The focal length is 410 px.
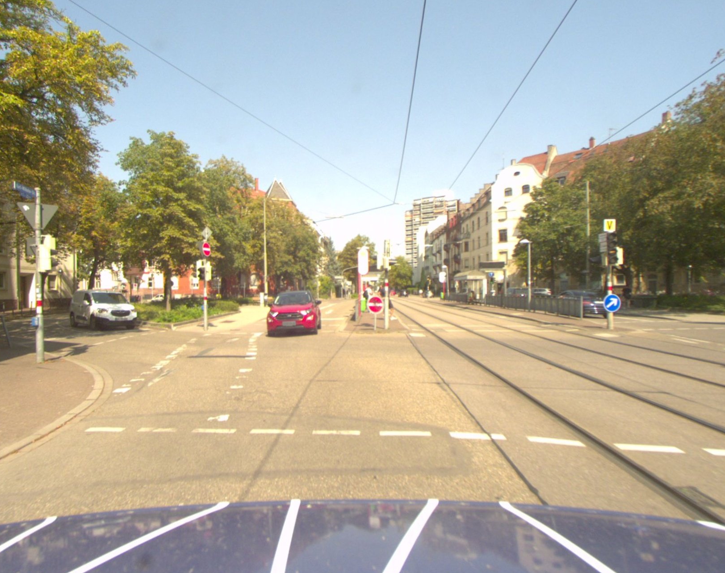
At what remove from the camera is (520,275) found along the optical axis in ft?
208

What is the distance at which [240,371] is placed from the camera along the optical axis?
8.32 meters

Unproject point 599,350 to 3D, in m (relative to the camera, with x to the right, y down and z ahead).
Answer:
(5.99, 1.69, 11.82)

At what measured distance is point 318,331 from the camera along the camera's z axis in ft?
54.7

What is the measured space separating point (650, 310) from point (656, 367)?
2253 cm

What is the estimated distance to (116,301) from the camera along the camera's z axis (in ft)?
58.5

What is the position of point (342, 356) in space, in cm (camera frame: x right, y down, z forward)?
(-60, 174, 1014)

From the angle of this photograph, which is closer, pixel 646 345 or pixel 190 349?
pixel 190 349

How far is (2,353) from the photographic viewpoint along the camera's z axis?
32.8ft

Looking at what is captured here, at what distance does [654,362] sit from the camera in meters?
9.95

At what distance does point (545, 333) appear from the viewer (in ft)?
51.5

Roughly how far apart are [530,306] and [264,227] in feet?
91.6

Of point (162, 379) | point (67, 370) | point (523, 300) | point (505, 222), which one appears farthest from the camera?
point (505, 222)

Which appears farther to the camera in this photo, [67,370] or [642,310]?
[642,310]

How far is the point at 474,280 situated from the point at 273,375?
3217 centimetres

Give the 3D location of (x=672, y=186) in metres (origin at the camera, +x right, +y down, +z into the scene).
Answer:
(16.30, -5.34, 25.42)

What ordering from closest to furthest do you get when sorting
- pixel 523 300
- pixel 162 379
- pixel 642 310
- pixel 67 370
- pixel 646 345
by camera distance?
1. pixel 162 379
2. pixel 67 370
3. pixel 646 345
4. pixel 523 300
5. pixel 642 310

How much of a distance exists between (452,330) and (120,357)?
11.8m

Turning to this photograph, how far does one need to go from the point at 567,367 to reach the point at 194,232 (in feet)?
67.4

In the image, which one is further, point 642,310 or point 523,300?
point 642,310

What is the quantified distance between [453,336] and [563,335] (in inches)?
145

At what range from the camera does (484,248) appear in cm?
7356

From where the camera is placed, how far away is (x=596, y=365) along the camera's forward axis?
9.36m
